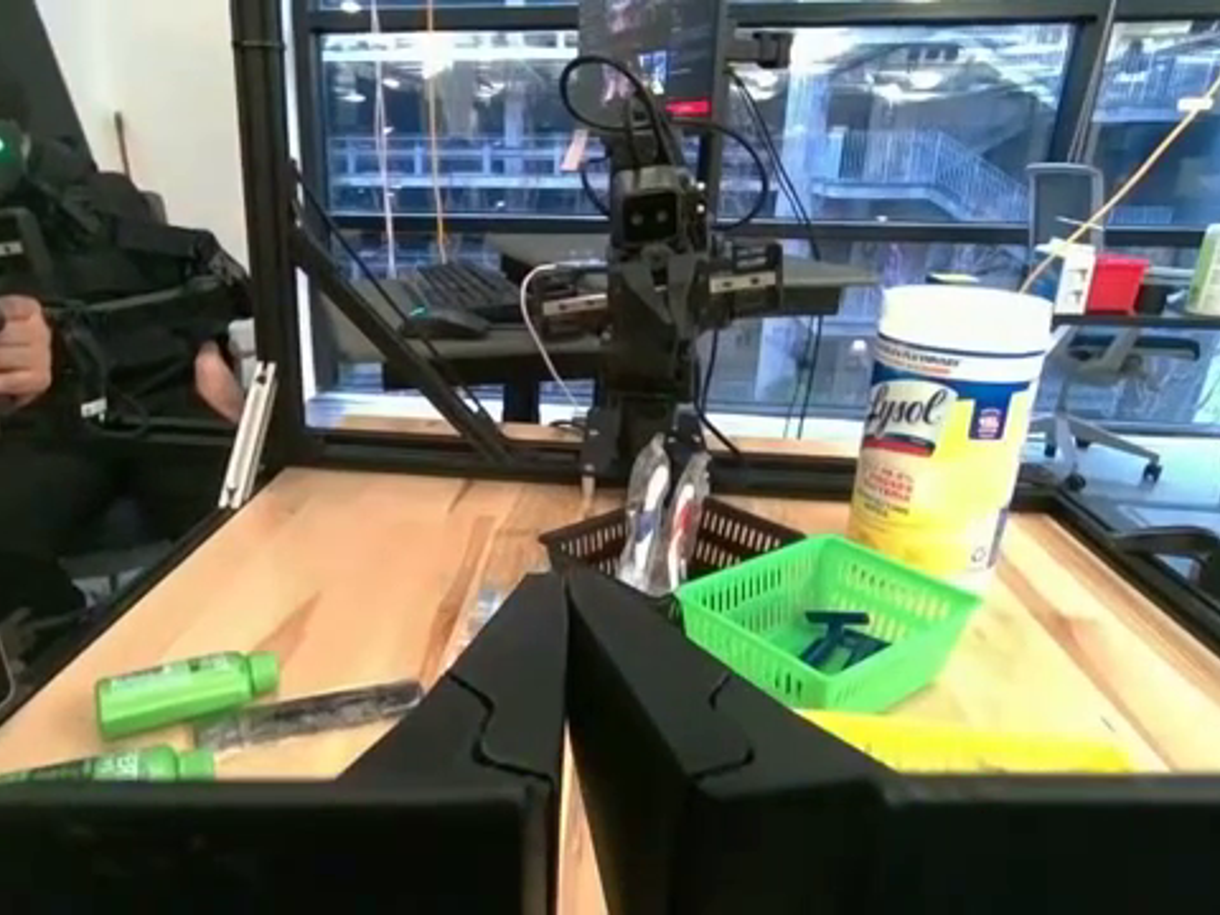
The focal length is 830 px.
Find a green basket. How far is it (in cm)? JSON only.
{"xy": [926, 606], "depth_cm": 51.4}
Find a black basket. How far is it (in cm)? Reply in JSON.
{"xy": [740, 535], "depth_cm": 61.8}
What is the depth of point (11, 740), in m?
0.449
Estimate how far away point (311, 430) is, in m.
0.863
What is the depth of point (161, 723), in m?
0.453
